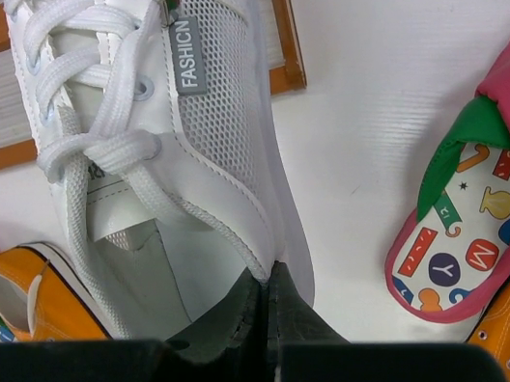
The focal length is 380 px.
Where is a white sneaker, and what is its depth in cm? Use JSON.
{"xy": [145, 88], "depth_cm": 12.1}
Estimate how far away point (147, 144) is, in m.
0.110
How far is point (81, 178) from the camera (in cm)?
11.7
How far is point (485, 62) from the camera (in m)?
0.304
